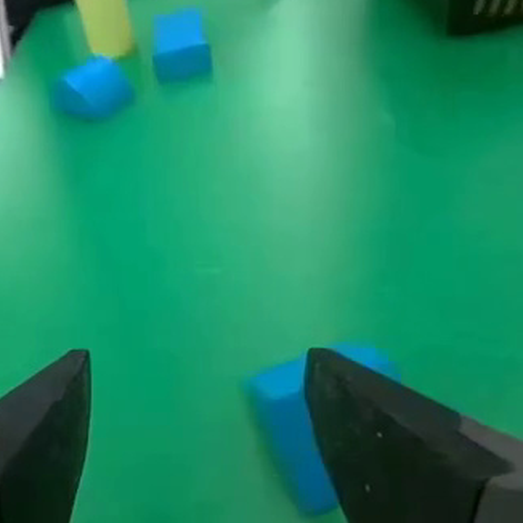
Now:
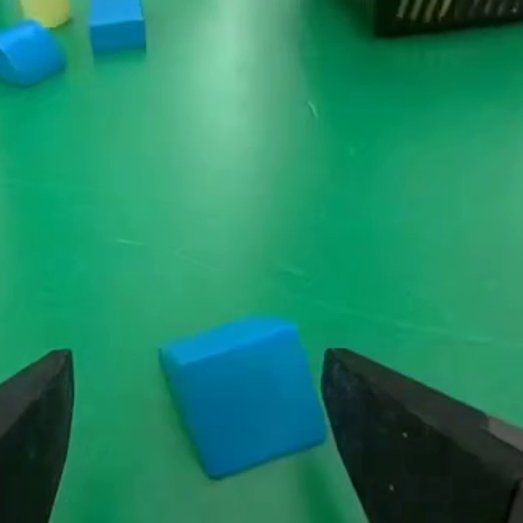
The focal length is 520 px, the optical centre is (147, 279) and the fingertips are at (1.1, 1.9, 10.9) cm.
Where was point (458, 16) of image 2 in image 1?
out of view
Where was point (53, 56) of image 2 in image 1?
[122, 89]
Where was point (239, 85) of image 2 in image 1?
[308, 99]
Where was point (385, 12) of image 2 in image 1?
[460, 9]
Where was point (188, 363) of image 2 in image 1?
[277, 395]
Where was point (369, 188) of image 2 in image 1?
[453, 199]
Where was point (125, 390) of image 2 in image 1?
[217, 425]
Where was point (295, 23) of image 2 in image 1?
[363, 28]
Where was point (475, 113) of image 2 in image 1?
out of view
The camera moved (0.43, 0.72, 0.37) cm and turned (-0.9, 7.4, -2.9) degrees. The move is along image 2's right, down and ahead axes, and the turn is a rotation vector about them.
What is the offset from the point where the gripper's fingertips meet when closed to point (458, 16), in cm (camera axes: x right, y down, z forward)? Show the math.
Same point in image 1: out of view, so can't triangulate
Depth by eye ≈ 24.5 cm
Right of the camera ≈ 14.8 cm
Down from the camera ≈ -12.6 cm
From the fingertips = (right, down, depth) - fingertips = (14.8, -12.6, 24.5) - (1.1, 1.9, 10.9) = (13.7, -14.5, 13.6) cm
Between the fingers? no
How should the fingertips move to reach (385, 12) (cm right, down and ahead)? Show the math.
Same point in image 1: (460, 9)
Lens distortion: small
Corrected for the turn = (460, 9) rotated by (0.9, -7.4, 2.9) degrees = (389, 31)
Shift in y = 31 - 12 = 19 px
Pixels from centre = 31 - 279 = -248 px
Depth = (focal length × move down - pixels from centre × move ahead) / shift = (520 × 0.72 - (-248) × 0.37) / 19 = (374.4 - (-91.76)) / 19 = 466.16 / 19 = 24.5 cm
Right of the camera ≈ 11.4 cm
Down from the camera ≈ -12.8 cm
From the fingertips = (right, down, depth) - fingertips = (11.4, -12.8, 24.5) - (1.1, 1.9, 10.9) = (10.3, -14.7, 13.6) cm
Between the fingers? no
